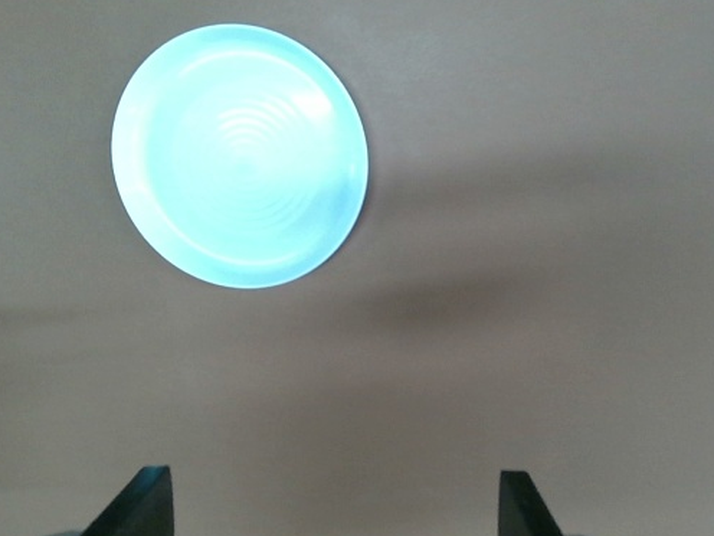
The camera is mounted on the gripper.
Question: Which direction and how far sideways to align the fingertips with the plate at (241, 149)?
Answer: Left by 0.088 metres.

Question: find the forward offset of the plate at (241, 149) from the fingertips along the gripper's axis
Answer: 0.265 metres.

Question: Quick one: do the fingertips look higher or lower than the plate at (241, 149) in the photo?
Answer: Lower.

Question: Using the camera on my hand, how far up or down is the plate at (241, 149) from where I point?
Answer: Up by 0.128 metres.

